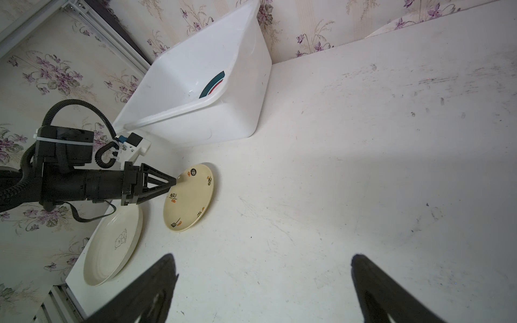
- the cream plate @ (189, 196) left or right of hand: Left
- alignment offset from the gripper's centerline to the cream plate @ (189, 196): Left 0.172 m, down 0.179 m
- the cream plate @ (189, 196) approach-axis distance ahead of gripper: 0.288 m
